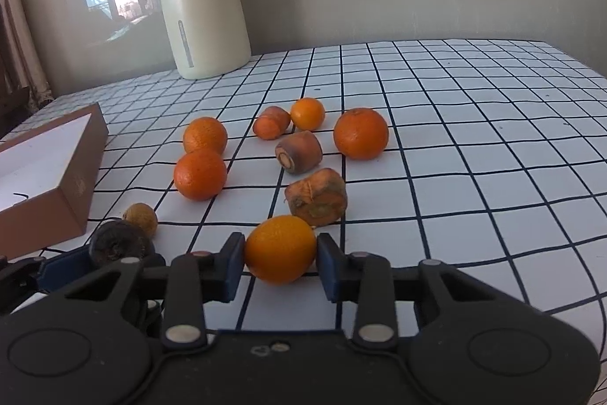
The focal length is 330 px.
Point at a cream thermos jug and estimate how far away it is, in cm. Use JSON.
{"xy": [201, 8], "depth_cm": 46.2}
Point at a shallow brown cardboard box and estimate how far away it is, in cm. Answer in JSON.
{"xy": [50, 218], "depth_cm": 21.0}
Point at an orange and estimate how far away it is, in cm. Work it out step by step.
Pixel: (280, 248)
Endpoints: (250, 270), (311, 229)
Size in the image = sqrt((311 - 250)^2 + (270 - 229)^2) = 73 px
Physical size ≈ 3.0 cm
Depth = focal length * physical size / size in the image = 330 * 3.0 / 73 = 13.6 cm
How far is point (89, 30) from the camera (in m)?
0.65
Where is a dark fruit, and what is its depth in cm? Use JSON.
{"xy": [116, 240], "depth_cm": 17.1}
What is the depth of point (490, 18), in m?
0.50
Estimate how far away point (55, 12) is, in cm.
62.7
